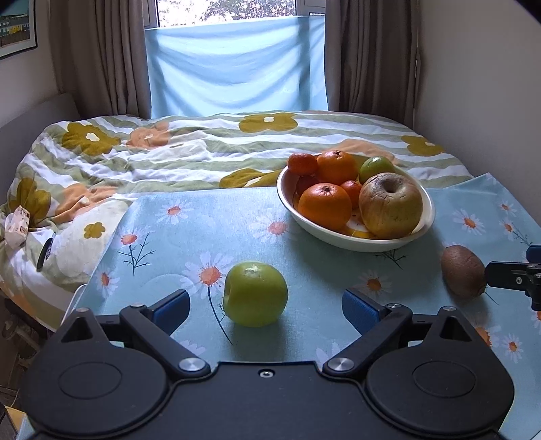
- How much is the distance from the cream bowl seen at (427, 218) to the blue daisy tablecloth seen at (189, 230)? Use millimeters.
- 283 millimeters or so.
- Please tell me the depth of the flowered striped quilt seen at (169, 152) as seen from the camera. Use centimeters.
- Its depth is about 91.2 centimeters.
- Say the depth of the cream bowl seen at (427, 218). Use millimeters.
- That's 249 millimeters.
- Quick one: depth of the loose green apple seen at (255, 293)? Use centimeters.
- Looks like 18.0 centimeters.
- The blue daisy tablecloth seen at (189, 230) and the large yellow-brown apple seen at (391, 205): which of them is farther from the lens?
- The blue daisy tablecloth is farther.
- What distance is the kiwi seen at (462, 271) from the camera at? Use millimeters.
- 191 millimeters, roughly.
